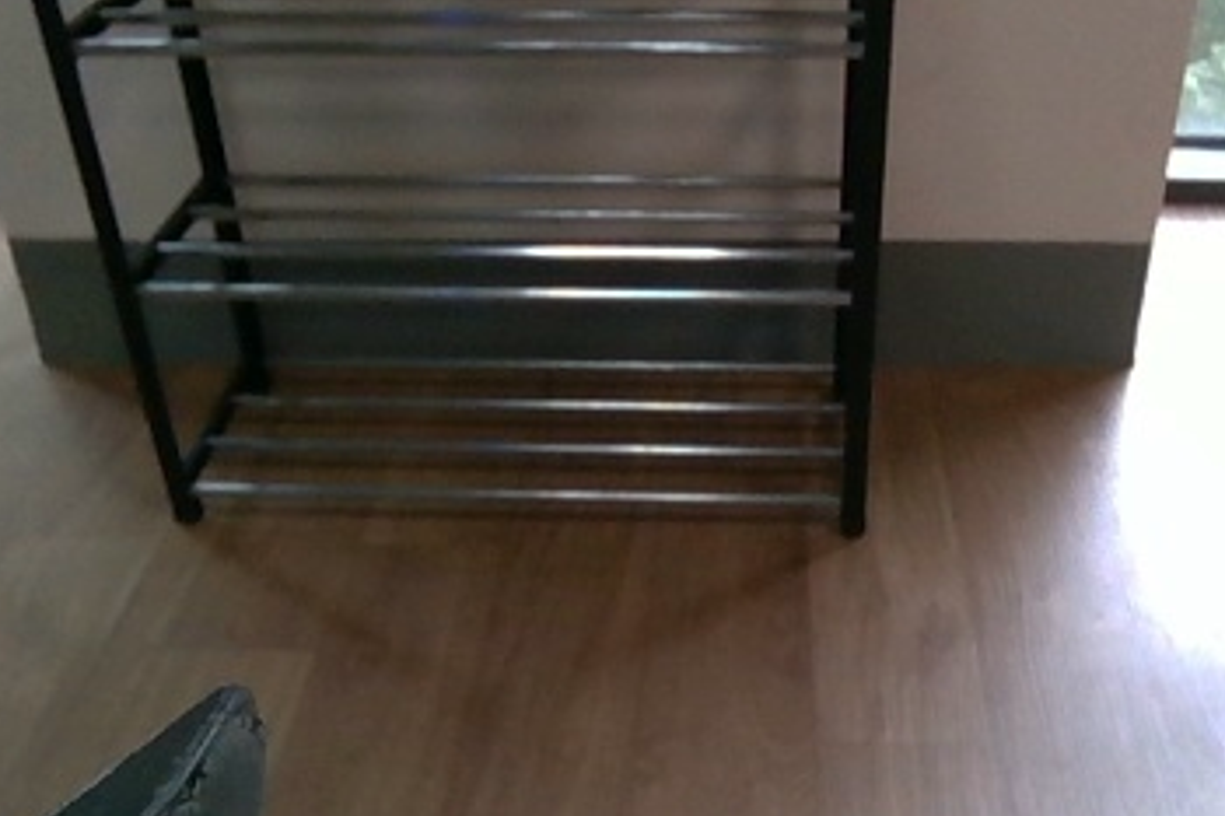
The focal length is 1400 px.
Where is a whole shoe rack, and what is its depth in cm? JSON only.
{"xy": [792, 400], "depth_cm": 108.2}
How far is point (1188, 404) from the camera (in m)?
1.090
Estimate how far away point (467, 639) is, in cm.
87.2
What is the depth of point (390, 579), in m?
0.922
